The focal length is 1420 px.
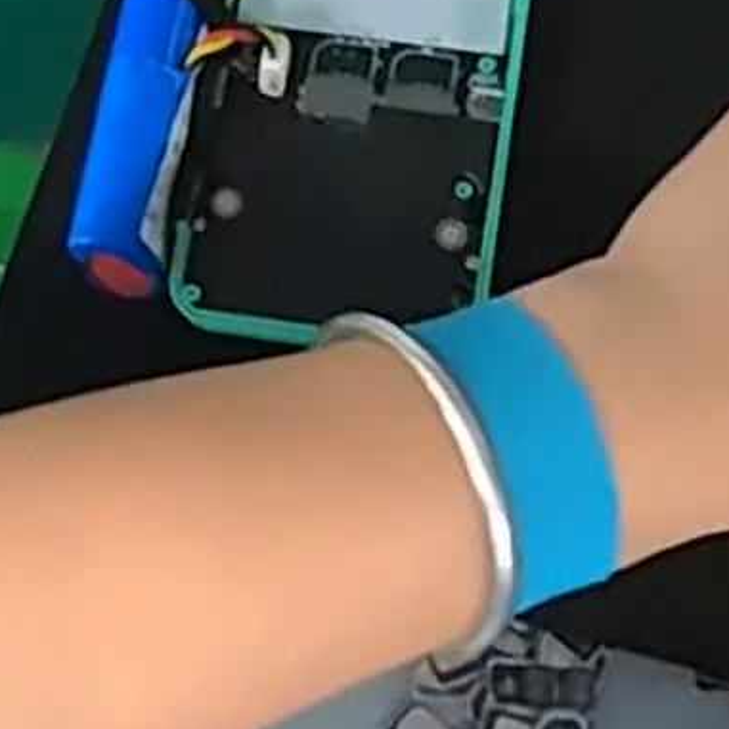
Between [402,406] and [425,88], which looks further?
[425,88]

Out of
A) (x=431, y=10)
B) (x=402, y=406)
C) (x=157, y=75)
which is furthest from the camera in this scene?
(x=431, y=10)

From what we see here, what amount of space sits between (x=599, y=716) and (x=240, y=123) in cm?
16.1

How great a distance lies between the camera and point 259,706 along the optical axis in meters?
0.255

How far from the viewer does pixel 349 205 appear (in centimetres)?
33.7

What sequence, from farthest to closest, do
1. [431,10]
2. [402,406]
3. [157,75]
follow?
1. [431,10]
2. [157,75]
3. [402,406]

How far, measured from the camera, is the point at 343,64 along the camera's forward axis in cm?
34.9

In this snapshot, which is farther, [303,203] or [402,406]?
[303,203]

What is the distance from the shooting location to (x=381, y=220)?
335 mm

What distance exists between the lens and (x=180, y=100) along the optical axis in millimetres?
321

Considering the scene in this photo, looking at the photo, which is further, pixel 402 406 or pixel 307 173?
pixel 307 173

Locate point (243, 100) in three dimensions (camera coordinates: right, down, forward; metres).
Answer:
(-0.029, -0.065, 0.342)

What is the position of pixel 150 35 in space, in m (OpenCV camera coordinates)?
(-0.050, -0.077, 0.326)

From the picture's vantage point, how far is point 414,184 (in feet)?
1.107

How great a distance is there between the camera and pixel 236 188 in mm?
336

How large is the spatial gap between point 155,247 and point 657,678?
0.499 feet

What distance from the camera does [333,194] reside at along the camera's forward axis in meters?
0.337

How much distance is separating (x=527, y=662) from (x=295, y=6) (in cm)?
16.8

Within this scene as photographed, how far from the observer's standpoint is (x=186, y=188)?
330 millimetres

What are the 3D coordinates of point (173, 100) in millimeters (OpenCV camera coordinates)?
(-44, -61, 321)

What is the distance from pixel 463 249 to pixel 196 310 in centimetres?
6.3

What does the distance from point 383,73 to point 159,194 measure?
67mm
